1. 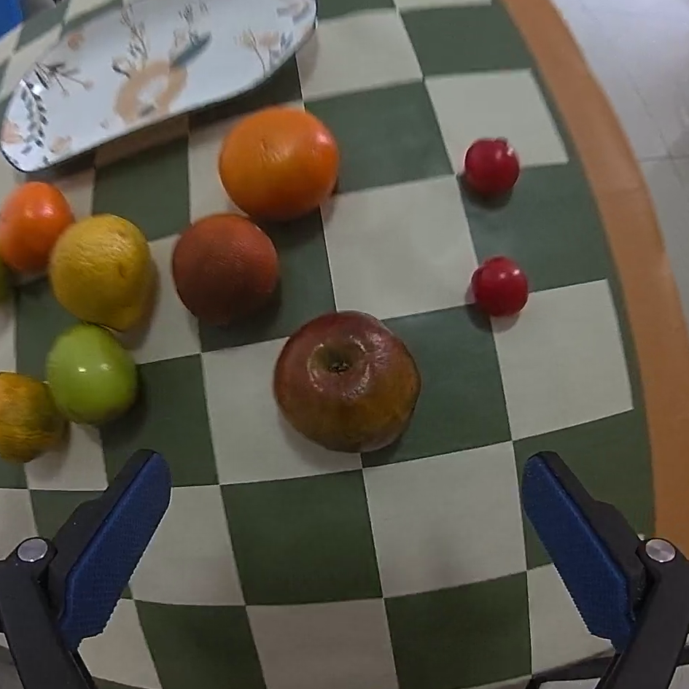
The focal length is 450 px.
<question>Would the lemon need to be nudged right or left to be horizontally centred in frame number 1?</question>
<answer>right</answer>
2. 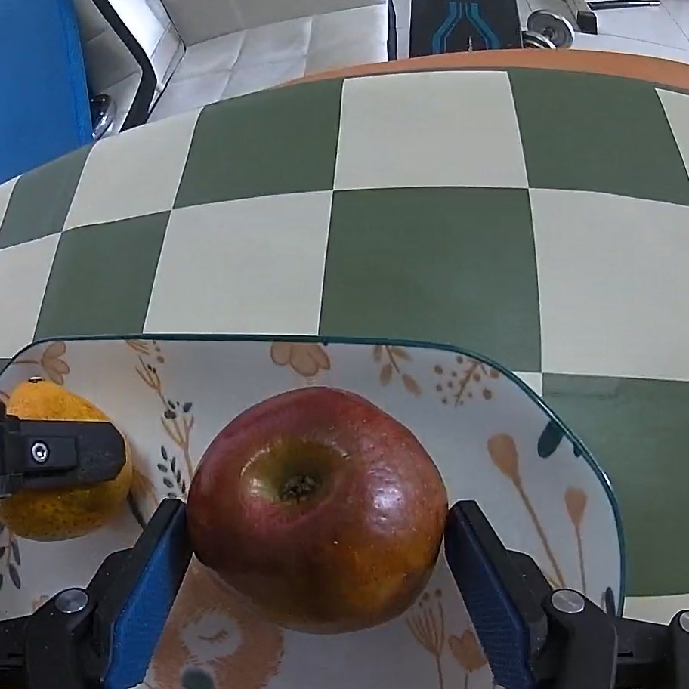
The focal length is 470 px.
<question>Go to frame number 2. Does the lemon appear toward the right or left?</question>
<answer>left</answer>
